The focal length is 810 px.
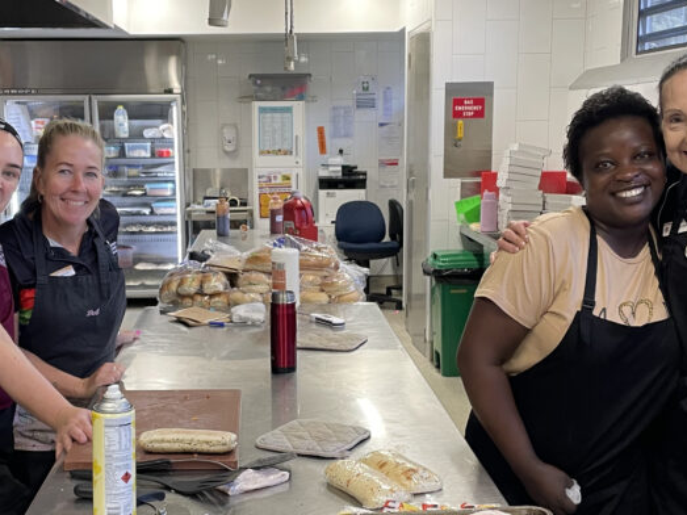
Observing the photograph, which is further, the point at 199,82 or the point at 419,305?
the point at 199,82

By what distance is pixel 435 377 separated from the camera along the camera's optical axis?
5.76 meters

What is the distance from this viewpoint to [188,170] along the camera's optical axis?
8.31 meters

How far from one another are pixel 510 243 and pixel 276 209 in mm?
3506

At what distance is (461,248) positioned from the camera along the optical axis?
6.06 metres

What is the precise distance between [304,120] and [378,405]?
20.9ft

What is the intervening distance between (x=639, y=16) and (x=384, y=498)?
13.8ft

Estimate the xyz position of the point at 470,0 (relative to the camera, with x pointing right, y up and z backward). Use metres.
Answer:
(0.88, 1.79, -5.70)

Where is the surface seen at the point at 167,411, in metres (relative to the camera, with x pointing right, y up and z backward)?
(-0.43, -0.37, -1.94)

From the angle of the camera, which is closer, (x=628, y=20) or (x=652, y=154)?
(x=652, y=154)

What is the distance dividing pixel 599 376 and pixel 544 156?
385cm

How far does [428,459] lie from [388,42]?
24.2 ft

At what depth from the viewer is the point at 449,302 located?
18.2 feet

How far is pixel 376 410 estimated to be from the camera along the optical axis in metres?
2.11

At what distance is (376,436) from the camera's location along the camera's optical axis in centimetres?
193

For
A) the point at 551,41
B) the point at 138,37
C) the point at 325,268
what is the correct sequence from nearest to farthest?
the point at 325,268, the point at 551,41, the point at 138,37

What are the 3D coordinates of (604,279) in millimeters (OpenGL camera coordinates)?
(597, -50, -1891)

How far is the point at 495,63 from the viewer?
5796 millimetres

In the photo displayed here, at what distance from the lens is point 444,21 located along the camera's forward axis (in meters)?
5.74

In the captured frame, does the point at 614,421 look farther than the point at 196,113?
No

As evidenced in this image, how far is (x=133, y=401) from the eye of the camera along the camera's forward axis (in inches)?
79.8

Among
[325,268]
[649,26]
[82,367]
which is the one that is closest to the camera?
[82,367]

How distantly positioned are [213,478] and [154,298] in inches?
262
